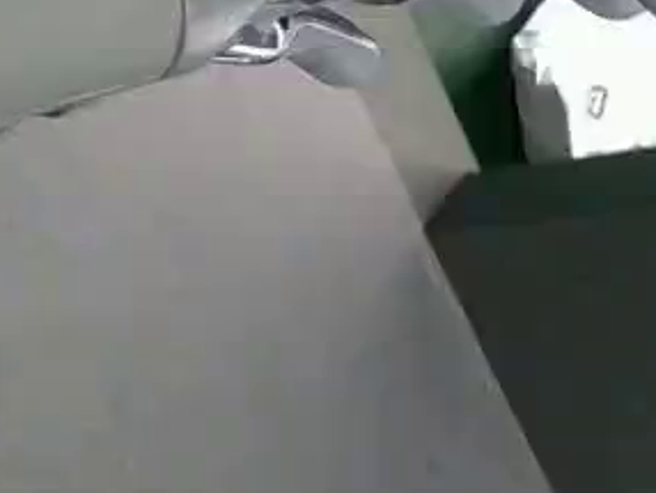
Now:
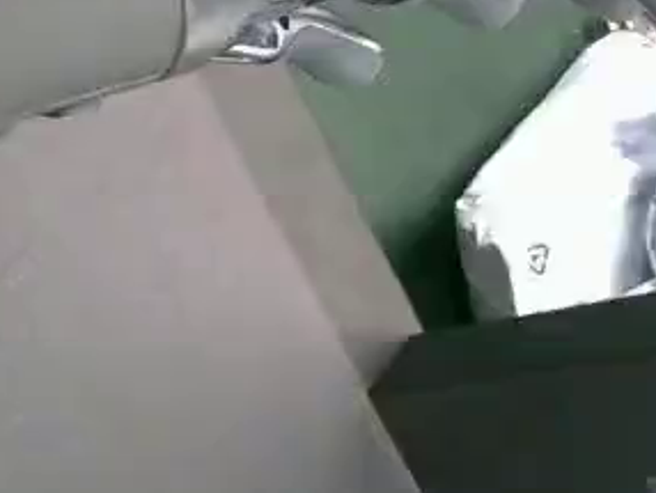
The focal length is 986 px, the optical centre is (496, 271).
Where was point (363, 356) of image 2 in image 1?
[421, 191]
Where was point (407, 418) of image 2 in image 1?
[461, 253]
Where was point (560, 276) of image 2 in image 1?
[618, 120]
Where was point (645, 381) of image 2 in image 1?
out of view
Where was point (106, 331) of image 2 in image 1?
[167, 149]
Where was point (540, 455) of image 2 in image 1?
[597, 297]
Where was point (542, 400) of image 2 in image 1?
[603, 241]
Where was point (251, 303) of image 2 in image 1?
[309, 130]
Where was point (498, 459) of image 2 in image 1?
[554, 300]
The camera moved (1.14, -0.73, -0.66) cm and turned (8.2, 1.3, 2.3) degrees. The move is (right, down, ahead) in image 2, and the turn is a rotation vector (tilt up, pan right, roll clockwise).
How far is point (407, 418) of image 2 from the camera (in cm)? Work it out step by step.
In image 1: (461, 253)
Lens distortion: small
Corrected for the turn = (461, 253) rotated by (-8.2, -1.3, -2.3) degrees = (440, 397)
Shift in x = 440 - 407 = 33 px
Pixels from centre = 440 - 496 = -56 px
Depth = (focal length * move right - pixels from centre * move ahead) / shift = (986 * 1.14 - (-56) * (-0.66)) / 33 = (1124.04 - 36.96) / 33 = 1087.08 / 33 = 32.9 cm
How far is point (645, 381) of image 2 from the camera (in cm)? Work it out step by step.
In image 1: out of view, so can't triangulate
Depth: about 27.2 cm
